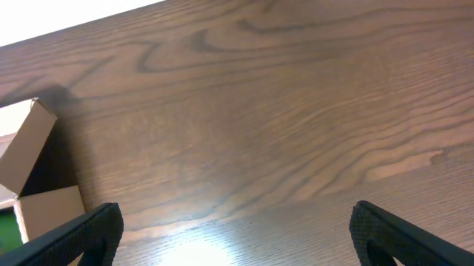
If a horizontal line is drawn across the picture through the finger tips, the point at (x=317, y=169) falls above it.
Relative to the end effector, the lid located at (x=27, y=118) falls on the left.
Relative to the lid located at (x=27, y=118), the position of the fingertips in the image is lower.
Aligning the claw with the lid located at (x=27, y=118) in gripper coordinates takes 269 millimetres left and 40 millimetres down.
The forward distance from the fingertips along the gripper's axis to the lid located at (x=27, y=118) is 212 millimetres.
